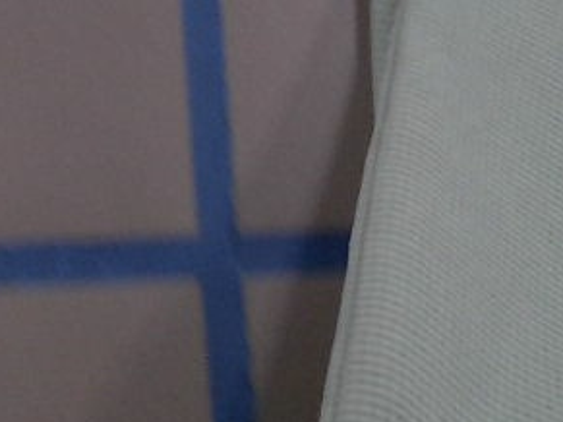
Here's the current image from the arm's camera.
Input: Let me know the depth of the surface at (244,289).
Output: 20.3 cm.
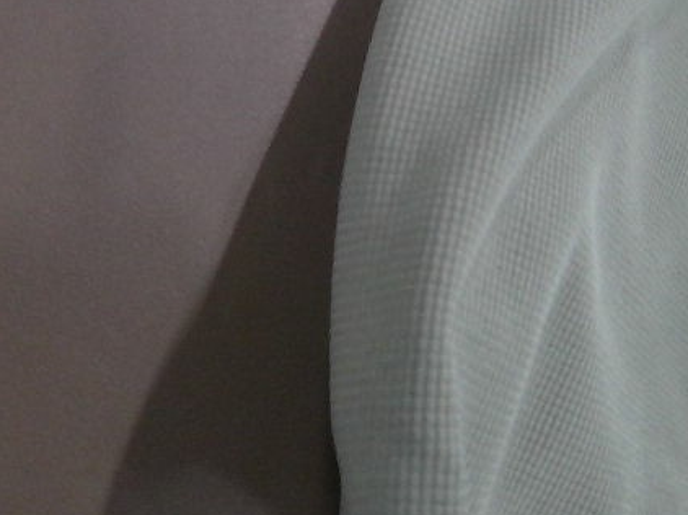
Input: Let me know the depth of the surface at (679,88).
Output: 23.9 cm.
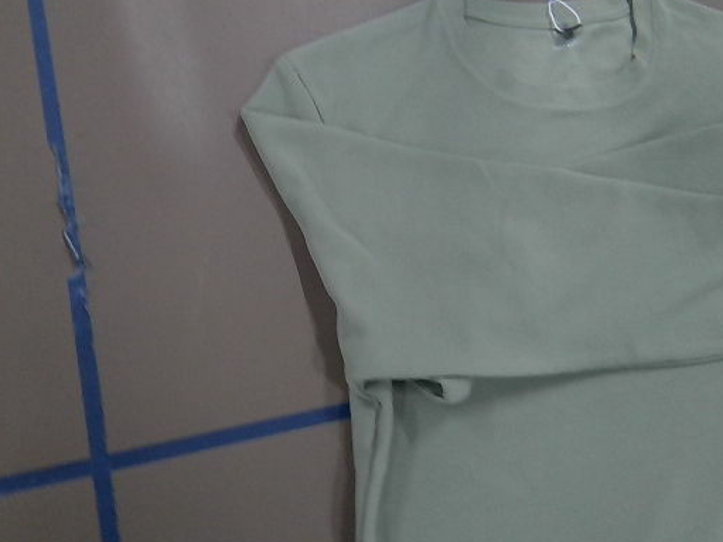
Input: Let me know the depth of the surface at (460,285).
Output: 44.6 cm.
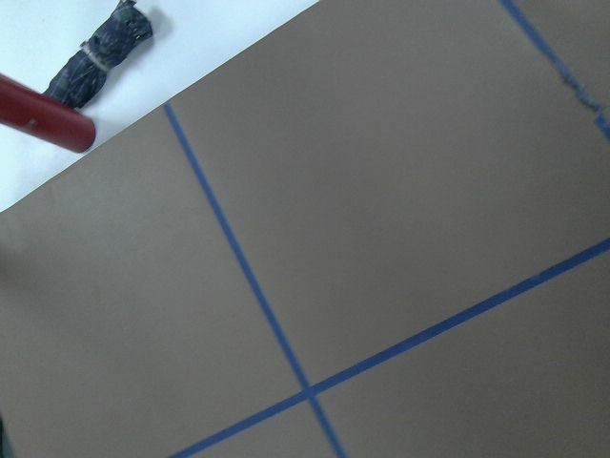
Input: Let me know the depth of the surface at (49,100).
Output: 60.3 cm.
